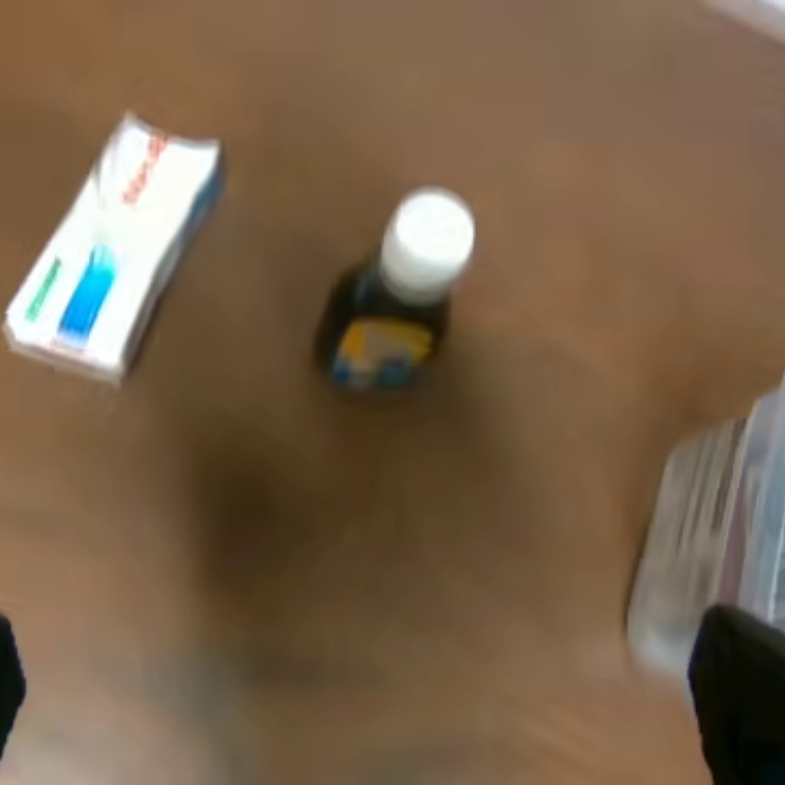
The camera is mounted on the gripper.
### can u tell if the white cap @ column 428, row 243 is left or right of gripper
right

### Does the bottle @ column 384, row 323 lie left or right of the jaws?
right

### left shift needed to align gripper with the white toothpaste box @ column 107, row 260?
yep

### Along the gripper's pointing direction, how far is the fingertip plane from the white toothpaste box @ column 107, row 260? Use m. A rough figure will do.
0.23 meters

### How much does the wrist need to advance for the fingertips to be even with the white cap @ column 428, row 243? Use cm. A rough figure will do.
17 centimeters

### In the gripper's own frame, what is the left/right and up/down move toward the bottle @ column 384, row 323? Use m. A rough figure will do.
0.02 meters right and 0.03 meters down

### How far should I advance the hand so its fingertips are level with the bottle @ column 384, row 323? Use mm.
195 millimeters

